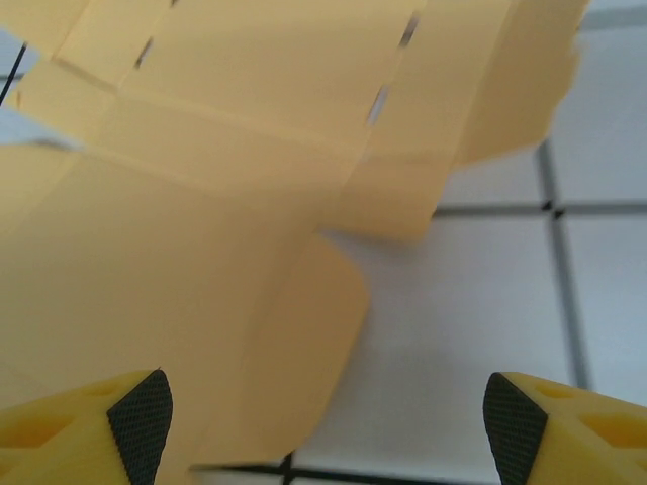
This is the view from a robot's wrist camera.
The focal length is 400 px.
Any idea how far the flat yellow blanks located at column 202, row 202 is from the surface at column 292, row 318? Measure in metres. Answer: It's about 0.071 m.
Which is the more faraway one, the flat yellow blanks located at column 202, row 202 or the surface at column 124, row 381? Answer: the flat yellow blanks located at column 202, row 202
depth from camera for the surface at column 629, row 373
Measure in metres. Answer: Roughly 0.134 m from the viewpoint.
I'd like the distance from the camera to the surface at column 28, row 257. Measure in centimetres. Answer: Around 19.5 cm.
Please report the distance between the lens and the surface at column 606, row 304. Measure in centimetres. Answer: That's 14.3 cm.
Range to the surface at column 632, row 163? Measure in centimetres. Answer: Around 16.1 cm.
